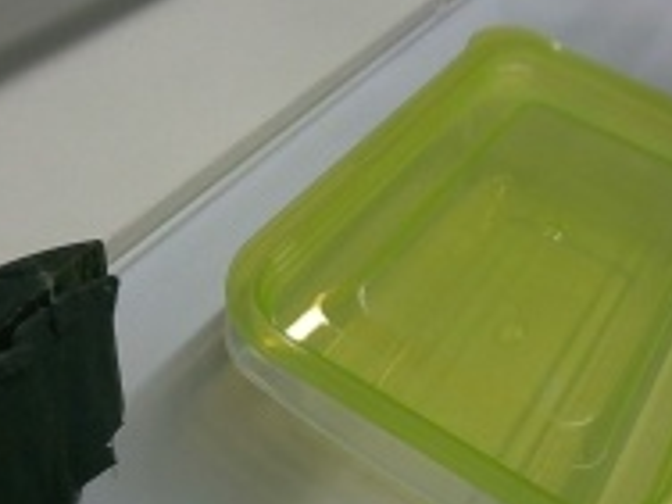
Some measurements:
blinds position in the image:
blinds not found
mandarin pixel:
not in this picture
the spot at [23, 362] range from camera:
7 cm
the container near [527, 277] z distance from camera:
25 cm
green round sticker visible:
no
